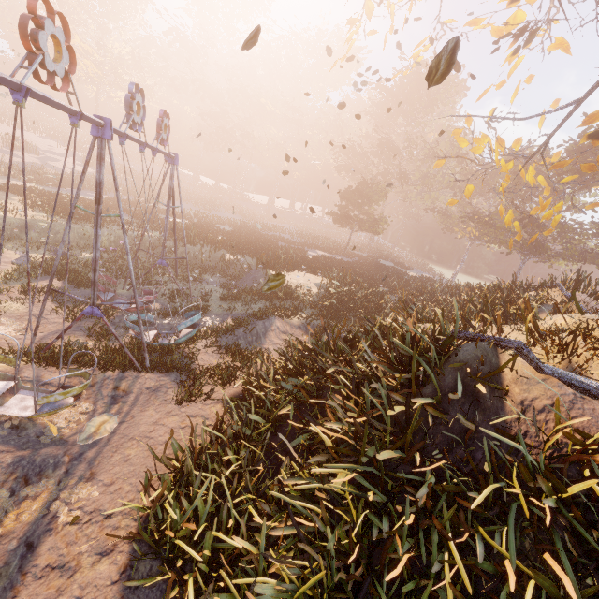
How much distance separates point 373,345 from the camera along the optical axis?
7.68 meters

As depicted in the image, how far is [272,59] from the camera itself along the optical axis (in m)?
55.7

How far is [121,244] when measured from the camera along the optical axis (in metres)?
19.8

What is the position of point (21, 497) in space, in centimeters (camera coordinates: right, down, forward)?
(-477, 339, 513)

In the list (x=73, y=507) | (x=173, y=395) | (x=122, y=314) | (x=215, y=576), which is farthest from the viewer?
(x=122, y=314)

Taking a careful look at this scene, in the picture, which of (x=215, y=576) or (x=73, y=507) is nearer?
(x=215, y=576)

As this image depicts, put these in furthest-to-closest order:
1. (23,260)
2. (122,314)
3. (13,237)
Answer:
(13,237) > (23,260) > (122,314)

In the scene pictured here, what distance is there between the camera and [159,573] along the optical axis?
4406 mm

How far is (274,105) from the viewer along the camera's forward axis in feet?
171

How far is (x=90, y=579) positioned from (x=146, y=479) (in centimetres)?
133

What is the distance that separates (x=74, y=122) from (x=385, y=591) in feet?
28.6

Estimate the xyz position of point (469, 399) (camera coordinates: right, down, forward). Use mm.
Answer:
(2430, 1426, 4285)

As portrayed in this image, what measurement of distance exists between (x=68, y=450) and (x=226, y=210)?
5276 cm

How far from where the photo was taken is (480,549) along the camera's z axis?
315 centimetres

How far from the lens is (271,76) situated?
55219mm

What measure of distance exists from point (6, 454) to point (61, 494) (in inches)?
58.6

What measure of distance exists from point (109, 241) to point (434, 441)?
2142 centimetres

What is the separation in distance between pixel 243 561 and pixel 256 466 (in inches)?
65.5

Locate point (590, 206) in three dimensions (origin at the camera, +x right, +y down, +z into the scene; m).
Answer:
(14.07, -4.51, 14.50)

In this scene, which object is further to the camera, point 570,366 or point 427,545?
point 570,366

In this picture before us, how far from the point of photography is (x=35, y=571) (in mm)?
4223

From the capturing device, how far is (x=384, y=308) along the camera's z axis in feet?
56.5

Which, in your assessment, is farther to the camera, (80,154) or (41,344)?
(80,154)
